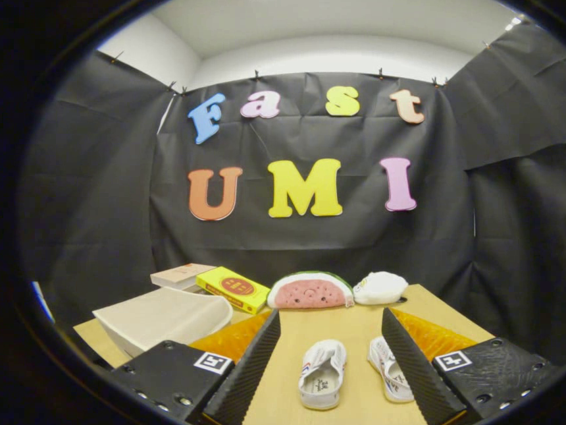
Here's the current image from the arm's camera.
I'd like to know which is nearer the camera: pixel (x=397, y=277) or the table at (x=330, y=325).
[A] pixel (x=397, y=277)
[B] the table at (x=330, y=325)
B
